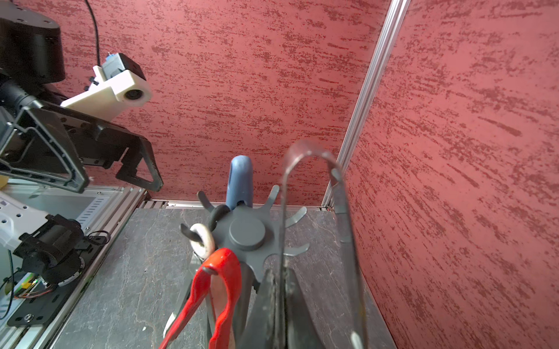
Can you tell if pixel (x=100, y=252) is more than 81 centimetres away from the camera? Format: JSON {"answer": false}
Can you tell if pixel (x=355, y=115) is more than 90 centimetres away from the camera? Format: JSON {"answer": false}
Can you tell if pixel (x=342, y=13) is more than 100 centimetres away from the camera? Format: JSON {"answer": false}
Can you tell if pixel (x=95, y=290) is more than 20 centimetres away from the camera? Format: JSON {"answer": true}
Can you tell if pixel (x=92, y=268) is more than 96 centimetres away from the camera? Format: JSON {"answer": false}
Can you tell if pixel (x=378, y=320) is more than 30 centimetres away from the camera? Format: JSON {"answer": true}
